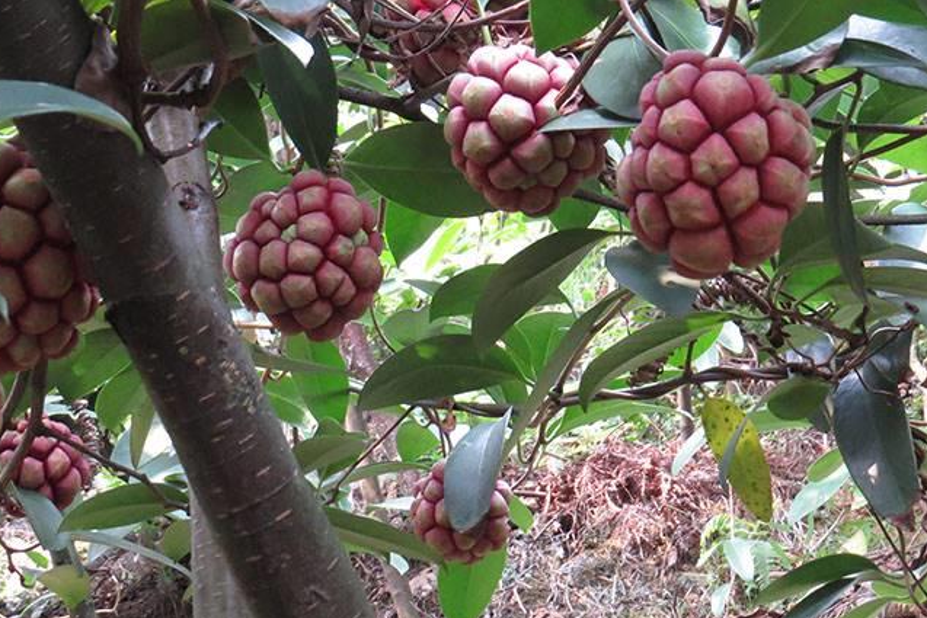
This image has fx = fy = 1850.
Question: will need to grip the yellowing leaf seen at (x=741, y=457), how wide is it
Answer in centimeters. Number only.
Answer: 3.1

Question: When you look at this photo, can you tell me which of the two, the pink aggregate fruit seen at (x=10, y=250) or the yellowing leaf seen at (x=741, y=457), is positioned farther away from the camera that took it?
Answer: yellowing leaf

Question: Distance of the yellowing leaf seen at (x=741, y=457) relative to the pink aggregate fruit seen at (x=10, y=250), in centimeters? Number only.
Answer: 60.7

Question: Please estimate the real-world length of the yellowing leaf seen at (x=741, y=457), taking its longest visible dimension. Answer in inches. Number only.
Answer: 3.6

